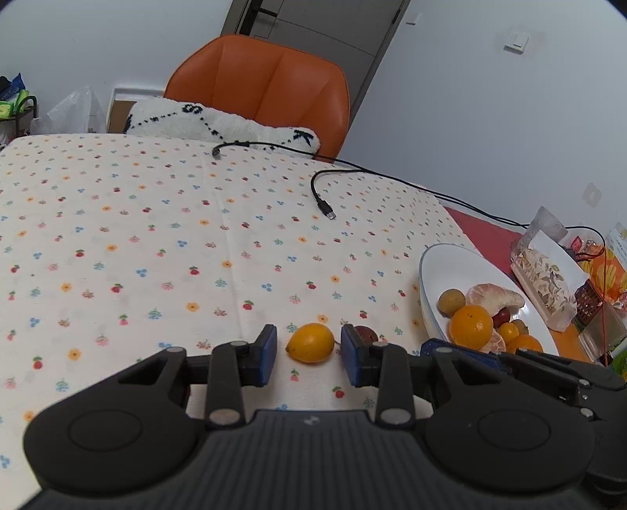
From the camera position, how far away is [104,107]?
3.492ft

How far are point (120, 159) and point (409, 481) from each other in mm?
350

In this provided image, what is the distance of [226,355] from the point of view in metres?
0.09

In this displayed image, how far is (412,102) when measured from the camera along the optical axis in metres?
1.20

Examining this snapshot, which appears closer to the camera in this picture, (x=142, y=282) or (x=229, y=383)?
(x=229, y=383)

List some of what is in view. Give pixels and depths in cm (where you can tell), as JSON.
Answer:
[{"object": "red fruit", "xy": [366, 334]}, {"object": "small yellow-orange citrus", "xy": [310, 342], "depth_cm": 16.5}, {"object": "orange chair", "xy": [266, 90], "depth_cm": 67.8}]

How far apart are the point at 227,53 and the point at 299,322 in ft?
2.43

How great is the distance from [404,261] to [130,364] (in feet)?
0.89

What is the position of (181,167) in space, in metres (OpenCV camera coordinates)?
(-0.142, -0.104, 0.287)

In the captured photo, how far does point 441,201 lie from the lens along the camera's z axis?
0.56 m

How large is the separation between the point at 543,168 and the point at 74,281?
1074 mm

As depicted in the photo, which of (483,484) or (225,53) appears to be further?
(225,53)

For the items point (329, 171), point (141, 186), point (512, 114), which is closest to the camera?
point (141, 186)

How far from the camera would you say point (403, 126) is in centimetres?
125.7

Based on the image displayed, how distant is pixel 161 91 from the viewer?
116.4cm

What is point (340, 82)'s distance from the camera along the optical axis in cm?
64.8

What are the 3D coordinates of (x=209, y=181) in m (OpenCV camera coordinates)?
(-0.106, -0.084, 0.285)

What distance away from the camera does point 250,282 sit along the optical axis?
206mm
